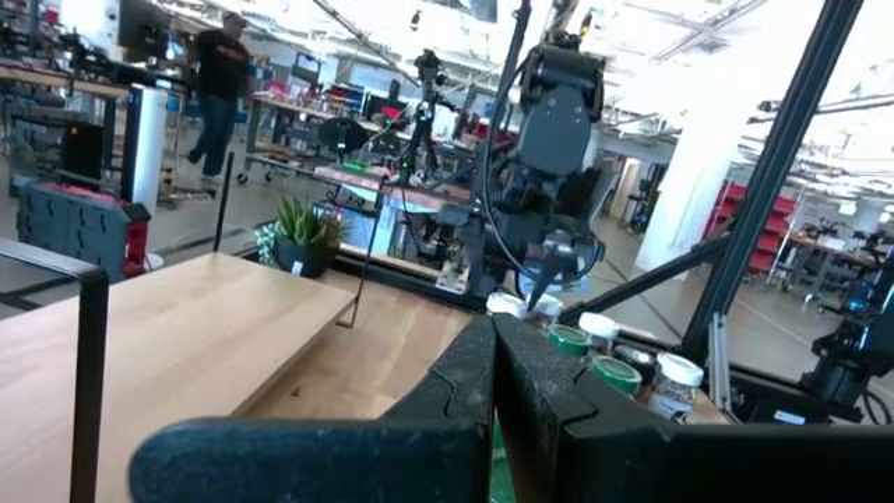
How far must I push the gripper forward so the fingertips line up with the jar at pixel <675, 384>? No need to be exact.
27 cm
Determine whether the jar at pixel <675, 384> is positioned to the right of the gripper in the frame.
yes
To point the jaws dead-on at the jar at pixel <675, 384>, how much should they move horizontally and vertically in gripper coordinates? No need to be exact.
right by 21 cm, then down by 21 cm
